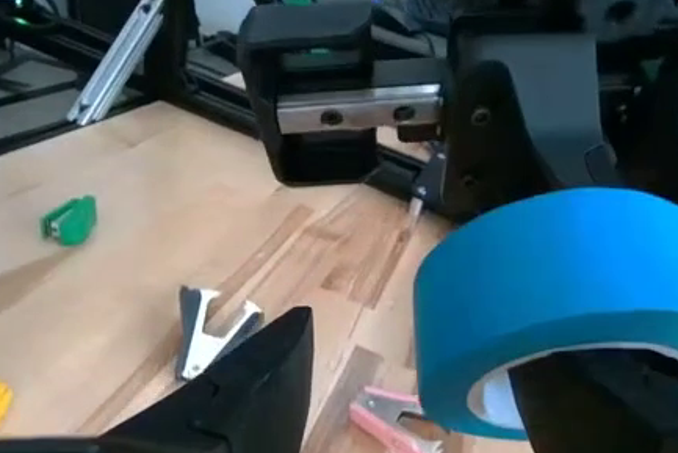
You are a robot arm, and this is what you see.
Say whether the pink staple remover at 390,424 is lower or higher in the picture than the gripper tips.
lower
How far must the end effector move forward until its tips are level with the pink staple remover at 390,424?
~0.124 metres
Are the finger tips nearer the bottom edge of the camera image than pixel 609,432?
no
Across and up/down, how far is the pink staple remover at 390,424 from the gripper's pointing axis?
0.001 metres to the right and 0.133 metres down
